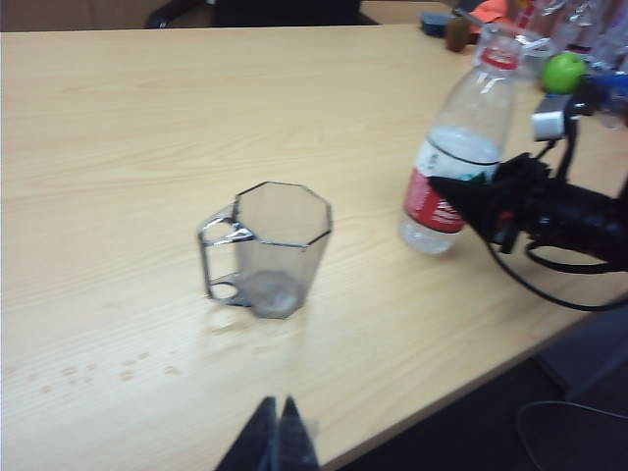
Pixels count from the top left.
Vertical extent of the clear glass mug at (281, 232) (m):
0.10
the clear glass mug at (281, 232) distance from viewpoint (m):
0.40
